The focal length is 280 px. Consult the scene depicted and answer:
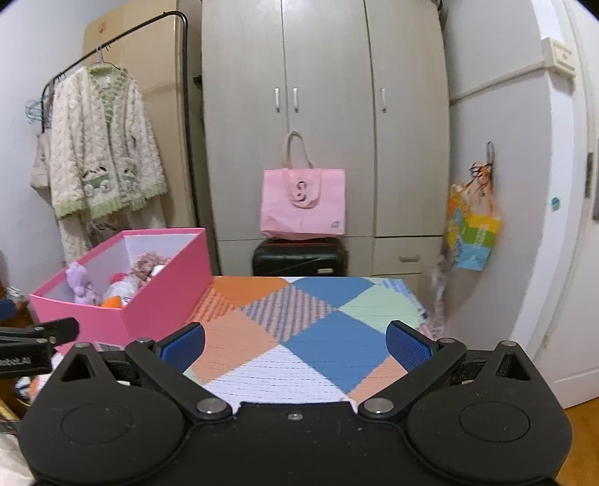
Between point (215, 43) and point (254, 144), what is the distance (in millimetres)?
516

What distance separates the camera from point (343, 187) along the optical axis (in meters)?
1.045

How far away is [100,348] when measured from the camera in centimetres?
27.4

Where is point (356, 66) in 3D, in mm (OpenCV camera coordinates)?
(235, -726, 980)

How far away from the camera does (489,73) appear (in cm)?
67.6

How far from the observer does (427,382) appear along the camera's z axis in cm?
6.5

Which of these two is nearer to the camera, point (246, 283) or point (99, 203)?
point (246, 283)

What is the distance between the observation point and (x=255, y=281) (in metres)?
0.551

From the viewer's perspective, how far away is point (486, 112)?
0.760 meters

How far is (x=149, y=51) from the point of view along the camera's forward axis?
1043mm

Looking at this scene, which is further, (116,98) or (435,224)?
(435,224)

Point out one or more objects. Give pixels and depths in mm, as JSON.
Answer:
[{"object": "pink tote bag", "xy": [302, 202], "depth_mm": 1060}, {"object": "black suitcase", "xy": [299, 257], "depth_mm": 1022}, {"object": "beige wardrobe", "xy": [325, 111], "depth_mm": 1052}]

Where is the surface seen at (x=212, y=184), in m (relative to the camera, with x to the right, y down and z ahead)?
(-0.373, -0.257, 1.163)

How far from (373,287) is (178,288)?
0.342m

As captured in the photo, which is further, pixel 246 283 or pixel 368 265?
pixel 368 265

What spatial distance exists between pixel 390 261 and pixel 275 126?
2.551ft

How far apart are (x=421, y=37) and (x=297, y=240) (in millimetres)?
1066

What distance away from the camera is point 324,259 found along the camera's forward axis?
1014mm
